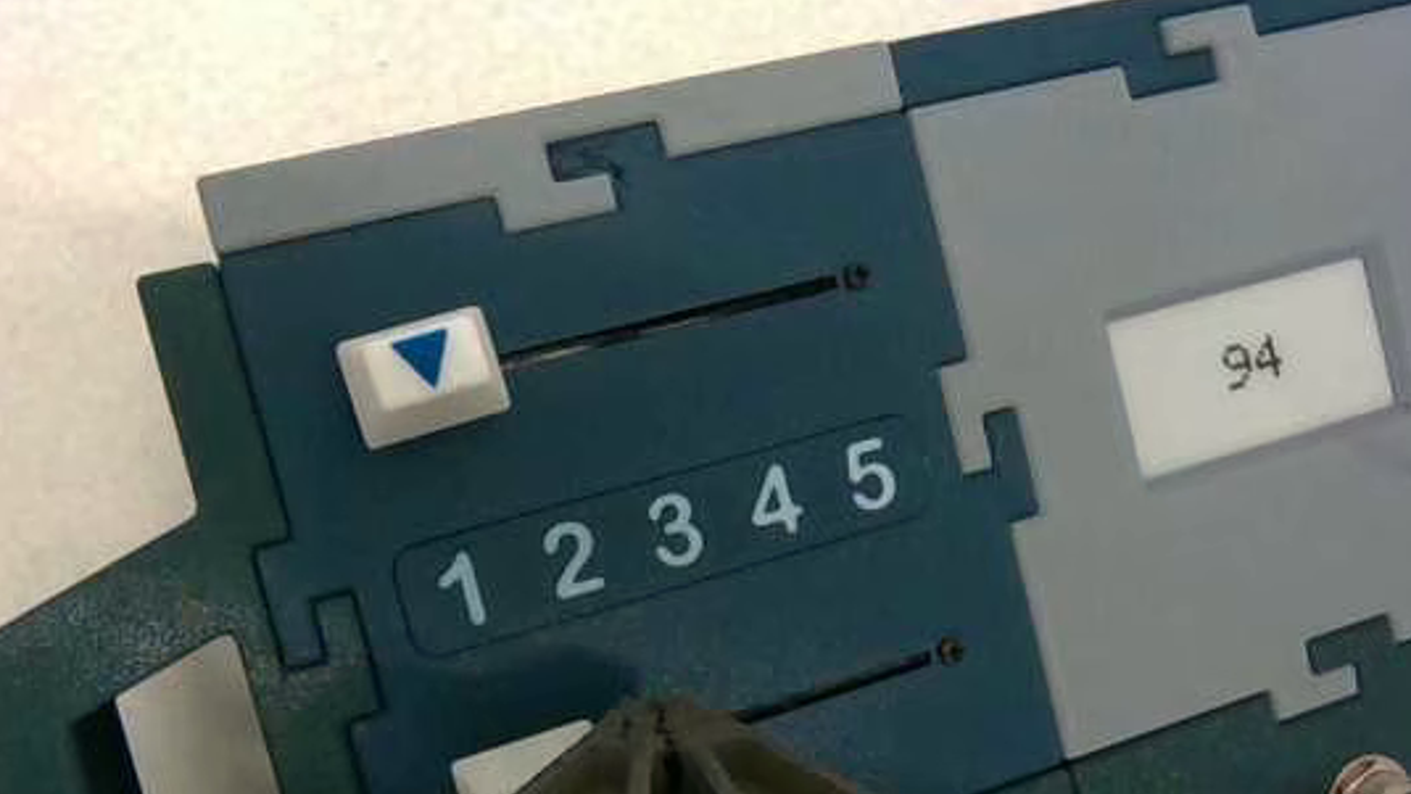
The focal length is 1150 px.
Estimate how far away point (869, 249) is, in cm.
16.6
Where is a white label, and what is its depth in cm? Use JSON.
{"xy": [1254, 367], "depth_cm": 18.0}
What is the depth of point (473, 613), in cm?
15.4
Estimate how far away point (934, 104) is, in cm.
16.8
